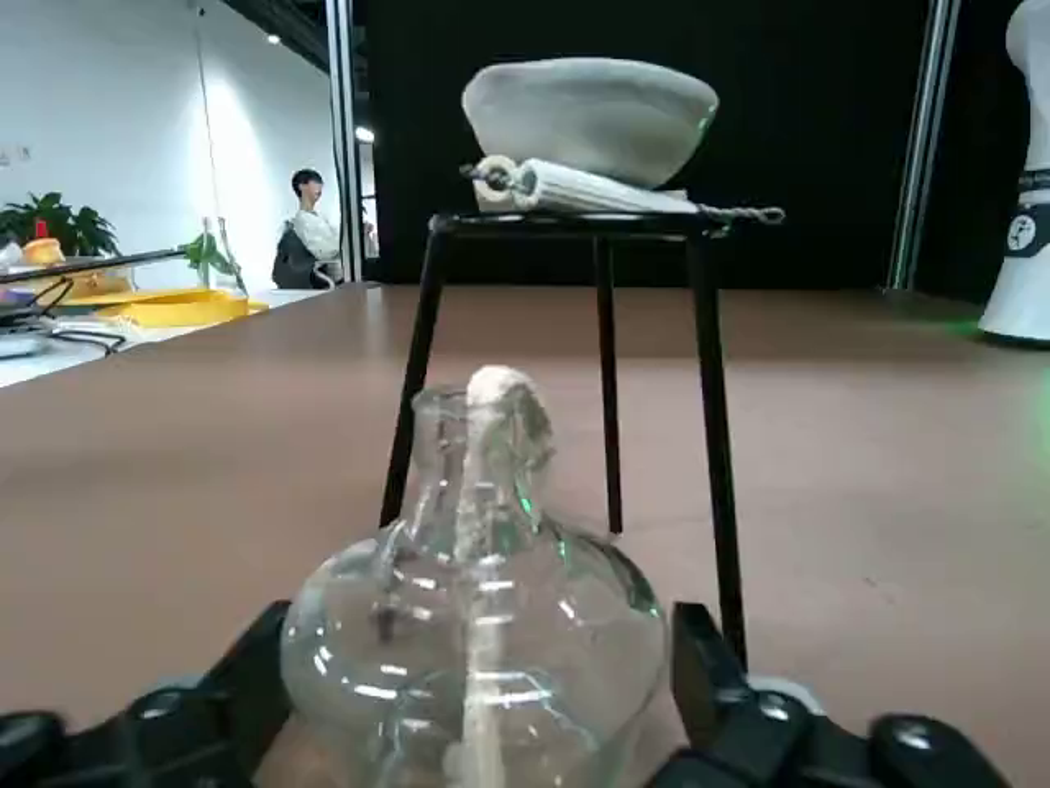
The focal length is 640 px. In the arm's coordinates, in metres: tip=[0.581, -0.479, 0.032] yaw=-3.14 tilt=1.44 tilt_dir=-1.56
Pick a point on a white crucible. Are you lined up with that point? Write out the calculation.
White crucible: pixel (589, 115)
Where the gripper would land if it went straight down: (498, 723)
Offset right in the image ≈ 0.024 m
Offset up in the image ≈ 0.016 m
Image right, in the arm's axes = (cos(yaw), sin(yaw)) = (cos(-3.14), sin(-3.14)) = (-1.000, -0.002)
Image up, in the arm's axes = (-sin(yaw), cos(yaw)) = (0.002, -1.000)
Move = offset right * image right + offset up * image up = 0.024 * (-1.000, -0.002) + 0.016 * (0.002, -1.000) = (-0.024, -0.016) m
Goal = tip + move = (0.581, -0.479) + (-0.024, -0.016) = (0.557, -0.495) m
Length of the move = sqrt((-0.024)^2 + (-0.016)^2) = 0.029 m
Lined up (within 0.02 m)? 0.029 >= 0.02, so no
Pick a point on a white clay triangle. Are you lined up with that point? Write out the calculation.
White clay triangle: pixel (575, 187)
Where the gripper would land if it went straight down: (498, 723)
Offset right in the image ≈ 0.020 m
Offset up in the image ≈ 0.011 m
Image right, in the arm's axes = (cos(yaw), sin(yaw)) = (cos(-3.14), sin(-3.14)) = (-1.000, -0.002)
Image up, in the arm's axes = (-sin(yaw), cos(yaw)) = (0.002, -1.000)
Move = offset right * image right + offset up * image up = 0.020 * (-1.000, -0.002) + 0.011 * (0.002, -1.000) = (-0.020, -0.011) m
Goal = tip + move = (0.581, -0.479) + (-0.020, -0.011) = (0.561, -0.490) m
Length of the move = sqrt((-0.020)^2 + (-0.011)^2) = 0.023 m
Lined up (within 0.02 m)? 0.023 >= 0.02, so no
